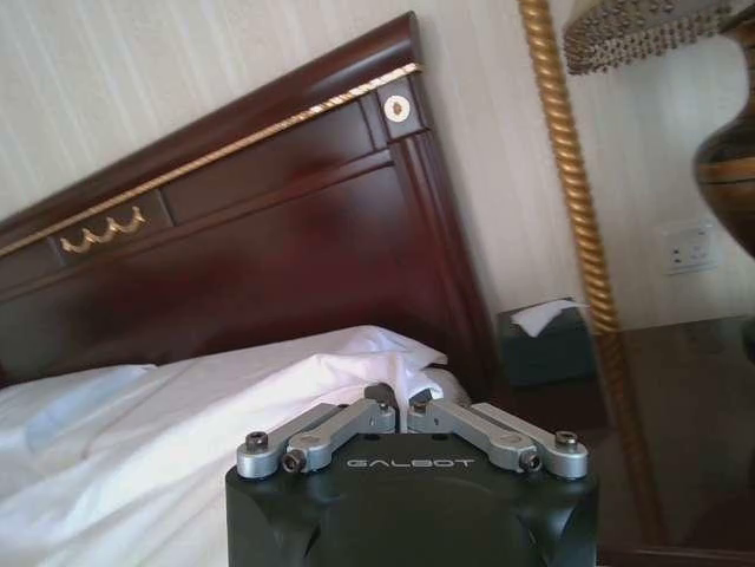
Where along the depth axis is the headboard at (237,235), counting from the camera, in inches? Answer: 42.0 in from the camera.
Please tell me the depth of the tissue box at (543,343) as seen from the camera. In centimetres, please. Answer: The depth is 67.8 cm.
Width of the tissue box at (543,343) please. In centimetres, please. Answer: Close to 13.4 cm.
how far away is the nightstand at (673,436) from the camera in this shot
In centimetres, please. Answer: The nightstand at (673,436) sits about 55.7 cm away.
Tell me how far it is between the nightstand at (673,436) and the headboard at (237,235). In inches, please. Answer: Roughly 35.4 in in a straight line.
